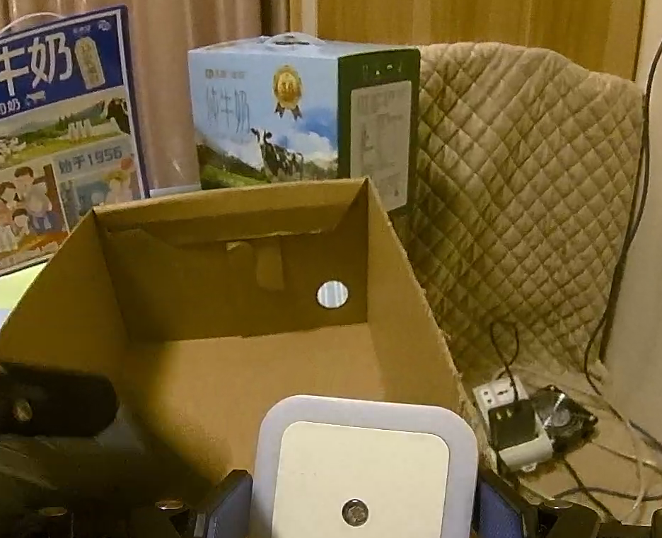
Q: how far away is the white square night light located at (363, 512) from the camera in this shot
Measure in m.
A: Depth: 0.12 metres.
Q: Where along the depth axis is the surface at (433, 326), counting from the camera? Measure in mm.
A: 217 millimetres from the camera.
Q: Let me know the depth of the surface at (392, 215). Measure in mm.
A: 614 millimetres, roughly.
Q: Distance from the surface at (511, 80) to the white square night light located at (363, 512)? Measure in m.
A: That's roughly 0.68 metres.
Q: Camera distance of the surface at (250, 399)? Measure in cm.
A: It's about 37 centimetres away.
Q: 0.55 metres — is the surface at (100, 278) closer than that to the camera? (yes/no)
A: Yes
